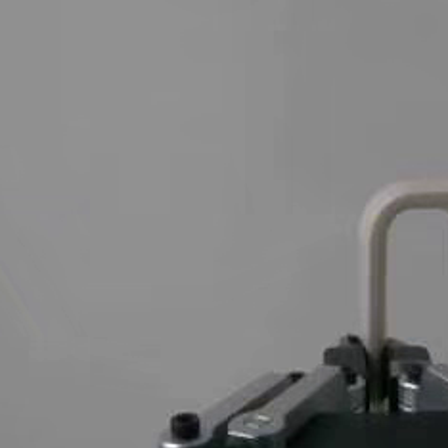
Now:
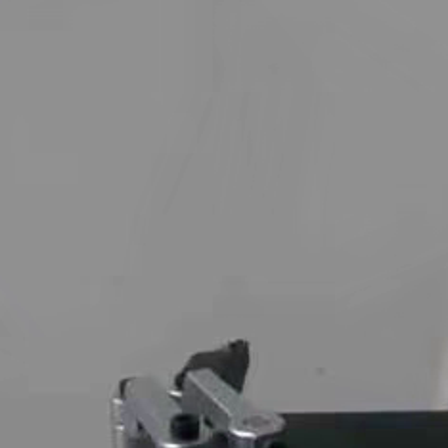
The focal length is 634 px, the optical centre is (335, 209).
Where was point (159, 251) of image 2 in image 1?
out of view
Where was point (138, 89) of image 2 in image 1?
out of view
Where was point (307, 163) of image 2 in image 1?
out of view
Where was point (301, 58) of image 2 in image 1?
out of view
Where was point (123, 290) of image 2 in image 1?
out of view
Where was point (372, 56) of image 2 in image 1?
out of view
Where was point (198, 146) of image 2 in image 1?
out of view
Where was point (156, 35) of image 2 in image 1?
out of view
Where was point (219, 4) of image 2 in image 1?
out of view
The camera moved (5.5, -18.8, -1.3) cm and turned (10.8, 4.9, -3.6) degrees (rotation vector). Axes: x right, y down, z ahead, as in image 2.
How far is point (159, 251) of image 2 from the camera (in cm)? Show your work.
In image 1: out of view, so can't triangulate
Depth by eye ≈ 52.3 cm
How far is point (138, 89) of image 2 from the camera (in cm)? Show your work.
In image 1: out of view, so can't triangulate
Depth by eye ≈ 51.7 cm
